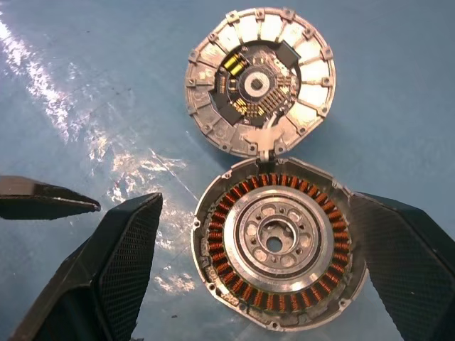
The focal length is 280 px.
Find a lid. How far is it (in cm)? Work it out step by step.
Position in the image: (259, 78)
Endpoints: (206, 136), (314, 28)
Size in the image = √((314 - 206)² + (136 - 28)²) = 153 px
True size ≈ 8.9 cm
Depth = focal length × true size / size in the image = 280 × 8.9 / 153 = 16.3 cm
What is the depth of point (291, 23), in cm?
16.4
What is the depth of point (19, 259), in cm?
19.0
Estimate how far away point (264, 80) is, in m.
0.17
